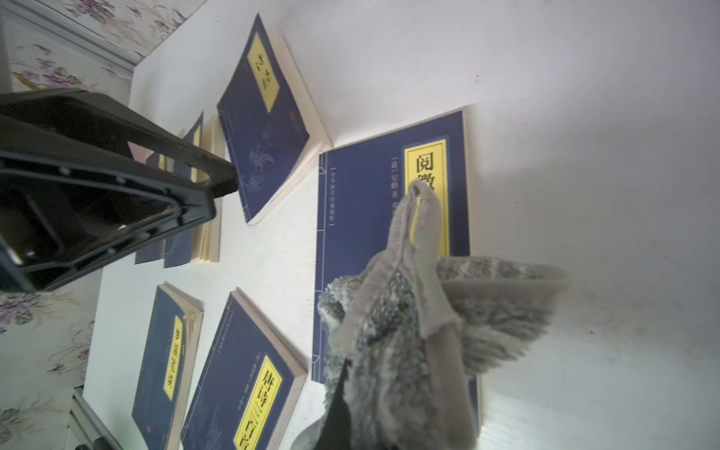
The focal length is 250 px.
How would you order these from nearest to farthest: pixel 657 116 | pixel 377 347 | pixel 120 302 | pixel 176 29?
pixel 377 347
pixel 657 116
pixel 120 302
pixel 176 29

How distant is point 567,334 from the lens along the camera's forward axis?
0.441 feet

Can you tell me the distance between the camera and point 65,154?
0.092 m

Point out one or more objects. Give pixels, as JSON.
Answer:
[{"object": "bunched cloth", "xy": [409, 342]}]

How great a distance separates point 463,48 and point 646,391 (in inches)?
8.37

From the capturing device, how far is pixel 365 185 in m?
0.207

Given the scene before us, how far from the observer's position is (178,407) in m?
0.315

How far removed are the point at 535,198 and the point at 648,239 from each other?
50 mm

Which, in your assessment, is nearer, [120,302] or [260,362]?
[260,362]

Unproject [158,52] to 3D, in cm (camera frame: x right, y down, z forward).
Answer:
(-44.5, -35.5, 55.9)

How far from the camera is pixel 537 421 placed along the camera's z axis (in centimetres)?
13.8

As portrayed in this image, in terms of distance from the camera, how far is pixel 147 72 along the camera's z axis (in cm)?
58.6

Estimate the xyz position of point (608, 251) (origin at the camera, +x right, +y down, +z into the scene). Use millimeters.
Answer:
(129, 13, 130)

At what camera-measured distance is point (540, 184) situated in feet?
0.490

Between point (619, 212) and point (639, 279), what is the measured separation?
32 millimetres

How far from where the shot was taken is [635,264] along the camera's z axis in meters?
0.124

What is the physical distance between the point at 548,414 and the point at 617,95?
165mm

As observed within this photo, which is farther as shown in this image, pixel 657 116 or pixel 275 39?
pixel 275 39
